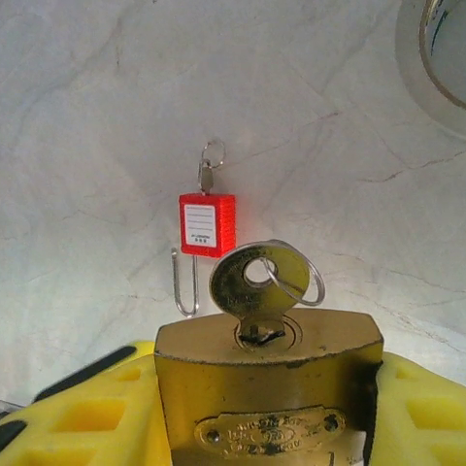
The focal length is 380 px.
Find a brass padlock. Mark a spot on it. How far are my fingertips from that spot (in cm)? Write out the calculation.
Where the fingertips would meet: pixel (264, 378), depth ≈ 9.3 cm
Brass padlock: pixel (270, 385), depth ≈ 7.5 cm
Forward = object depth − fingertip depth = 7.5 − 9.3 = -1.8 cm
Right of the fingertips ≈ 0.1 cm
Down from the fingertips ≈ -0.5 cm
Straight-line distance = √(forward² + right² + down²) = √((-1.8)² + 0.1² + (-0.5)²) = 1.9 cm
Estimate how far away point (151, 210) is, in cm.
32.6
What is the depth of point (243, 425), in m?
0.076
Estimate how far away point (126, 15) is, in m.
0.308
